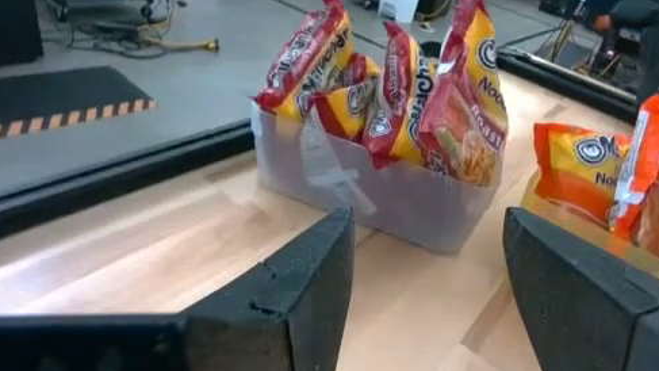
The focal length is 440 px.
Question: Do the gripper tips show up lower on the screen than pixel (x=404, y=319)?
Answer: No.

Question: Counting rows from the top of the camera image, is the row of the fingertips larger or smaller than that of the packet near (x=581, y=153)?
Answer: The row number is larger for the fingertips.

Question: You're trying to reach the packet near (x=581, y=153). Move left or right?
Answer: I'm going with right.

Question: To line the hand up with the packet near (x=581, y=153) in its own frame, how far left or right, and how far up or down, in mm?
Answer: It's 121 mm to the right and 51 mm down.

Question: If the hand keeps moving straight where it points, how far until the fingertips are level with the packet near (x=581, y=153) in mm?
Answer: The packet near (x=581, y=153) is 189 mm ahead.

